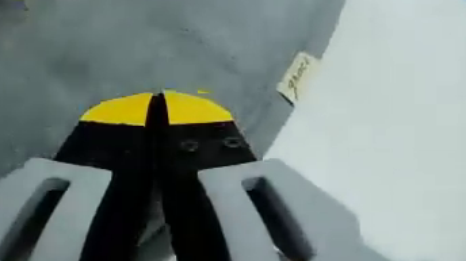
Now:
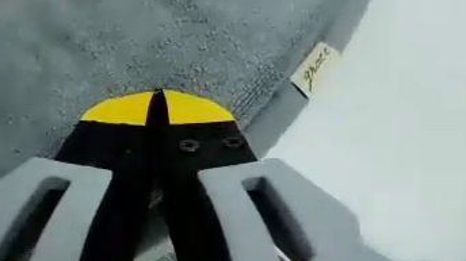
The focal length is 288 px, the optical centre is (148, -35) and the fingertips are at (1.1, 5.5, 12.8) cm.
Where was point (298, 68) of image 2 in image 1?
[282, 77]
